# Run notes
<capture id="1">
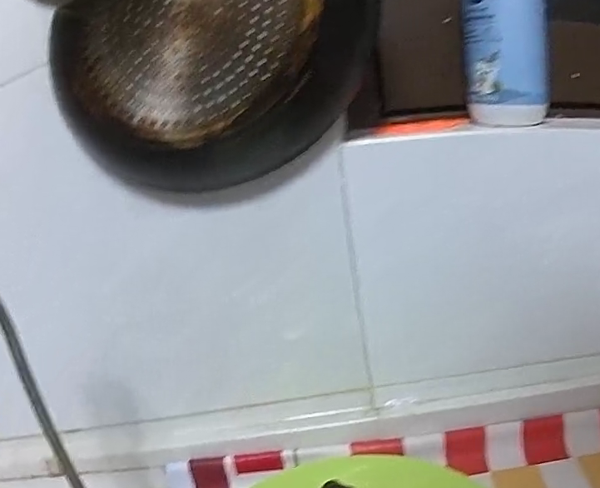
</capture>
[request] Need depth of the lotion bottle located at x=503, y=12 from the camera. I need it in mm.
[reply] Roughly 316 millimeters
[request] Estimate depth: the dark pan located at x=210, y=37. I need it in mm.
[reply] Roughly 290 millimeters
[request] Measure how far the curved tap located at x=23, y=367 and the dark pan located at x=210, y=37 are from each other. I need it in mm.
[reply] Roughly 228 millimeters
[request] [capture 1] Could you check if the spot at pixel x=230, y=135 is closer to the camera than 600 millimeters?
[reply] Yes
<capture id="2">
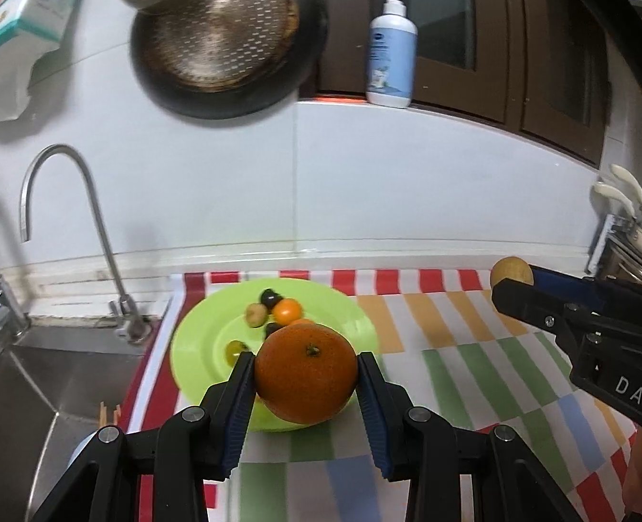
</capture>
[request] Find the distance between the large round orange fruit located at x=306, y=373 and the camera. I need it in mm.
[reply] Roughly 90 millimeters
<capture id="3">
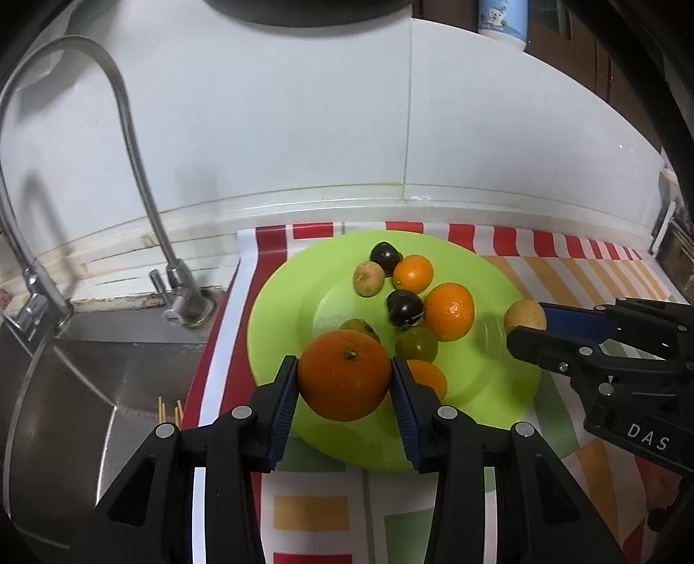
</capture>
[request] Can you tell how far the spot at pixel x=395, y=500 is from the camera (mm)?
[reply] Roughly 112 millimeters
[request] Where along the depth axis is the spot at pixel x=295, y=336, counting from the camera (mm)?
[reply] Roughly 182 millimeters
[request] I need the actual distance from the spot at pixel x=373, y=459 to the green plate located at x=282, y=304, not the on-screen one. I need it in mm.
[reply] Roughly 129 millimeters
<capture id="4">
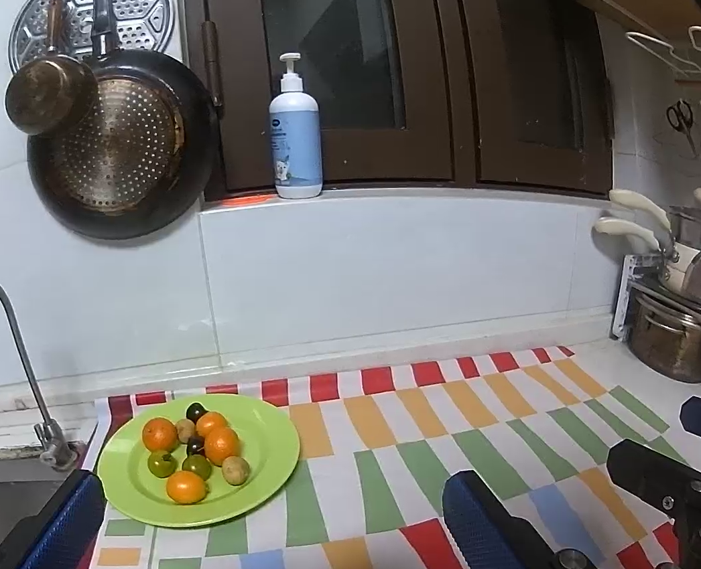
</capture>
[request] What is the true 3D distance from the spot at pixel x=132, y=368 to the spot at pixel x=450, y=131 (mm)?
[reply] Roughly 574 millimeters
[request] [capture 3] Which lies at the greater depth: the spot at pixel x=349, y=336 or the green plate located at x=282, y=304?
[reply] The green plate located at x=282, y=304
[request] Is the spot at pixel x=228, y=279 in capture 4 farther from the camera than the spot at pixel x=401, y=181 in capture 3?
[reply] Yes
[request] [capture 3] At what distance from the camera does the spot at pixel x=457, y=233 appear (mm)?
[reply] Roughly 276 millimeters
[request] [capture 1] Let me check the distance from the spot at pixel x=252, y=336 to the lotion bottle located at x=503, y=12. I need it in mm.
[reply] Roughly 297 millimeters
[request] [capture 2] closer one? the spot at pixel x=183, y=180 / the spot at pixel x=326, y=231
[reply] The spot at pixel x=183, y=180
